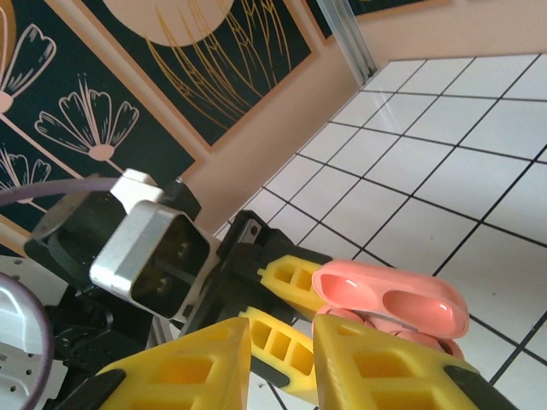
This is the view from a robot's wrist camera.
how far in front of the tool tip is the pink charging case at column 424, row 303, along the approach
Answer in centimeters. 2.7 cm
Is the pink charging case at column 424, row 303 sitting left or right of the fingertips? right
